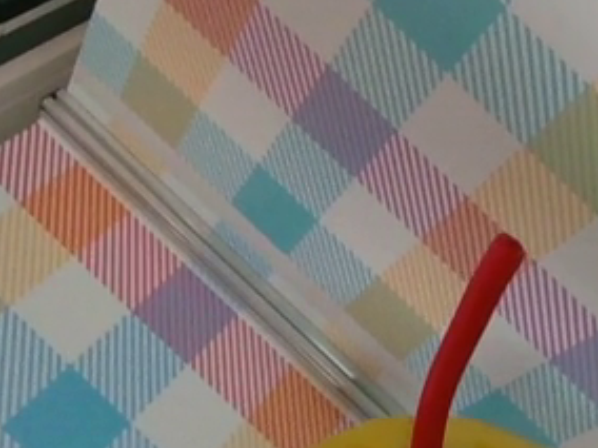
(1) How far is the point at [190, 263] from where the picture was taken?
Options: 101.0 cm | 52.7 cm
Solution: 101.0 cm
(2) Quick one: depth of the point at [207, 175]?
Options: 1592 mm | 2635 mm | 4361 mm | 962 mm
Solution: 962 mm
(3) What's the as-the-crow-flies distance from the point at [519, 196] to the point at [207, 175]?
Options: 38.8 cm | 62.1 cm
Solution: 38.8 cm
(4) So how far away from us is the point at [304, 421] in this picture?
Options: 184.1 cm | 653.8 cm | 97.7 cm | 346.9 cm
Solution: 97.7 cm
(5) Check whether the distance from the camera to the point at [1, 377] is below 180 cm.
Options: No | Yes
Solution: Yes
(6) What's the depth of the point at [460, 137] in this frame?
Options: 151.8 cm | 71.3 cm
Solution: 71.3 cm
